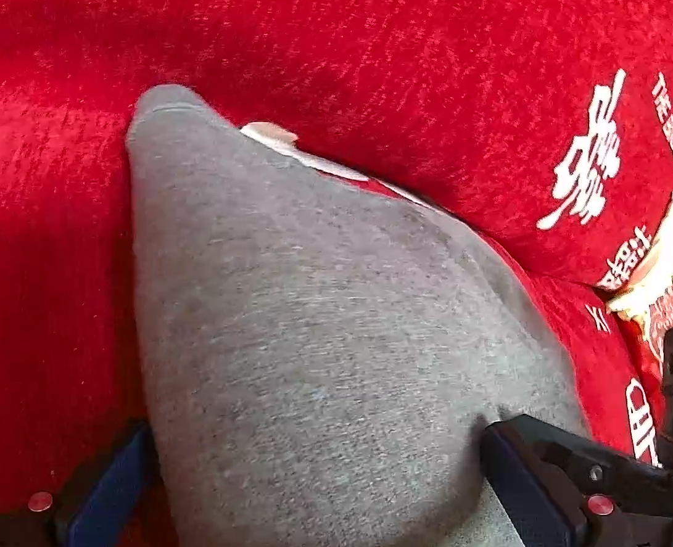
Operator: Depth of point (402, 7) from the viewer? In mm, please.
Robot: about 162 millimeters
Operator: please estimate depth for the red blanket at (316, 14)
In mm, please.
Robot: about 153 millimeters
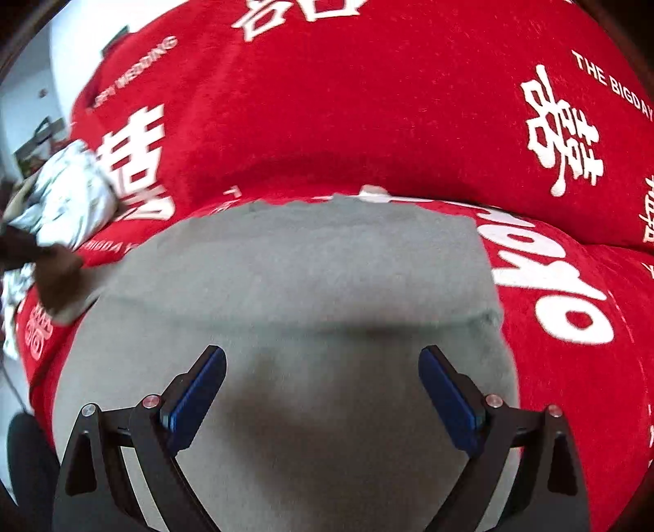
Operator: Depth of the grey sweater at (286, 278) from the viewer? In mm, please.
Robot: about 214 millimeters
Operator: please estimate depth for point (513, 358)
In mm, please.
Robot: about 129 millimeters
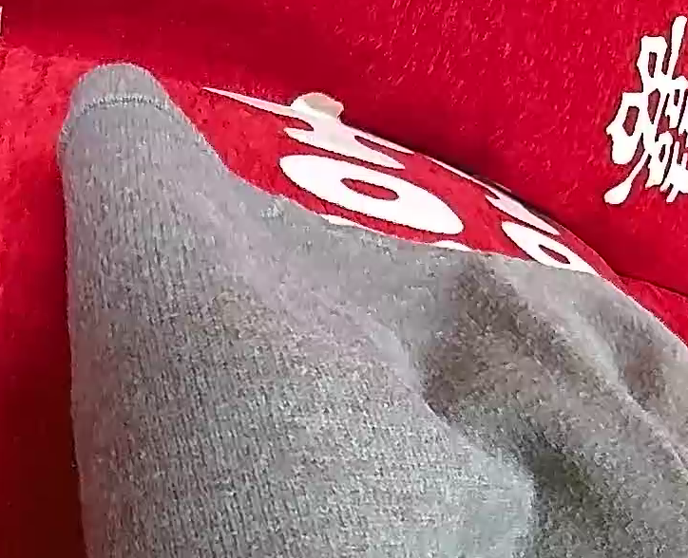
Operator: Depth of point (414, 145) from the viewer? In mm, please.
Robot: about 475 millimeters
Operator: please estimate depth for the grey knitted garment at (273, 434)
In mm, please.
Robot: about 93 millimeters
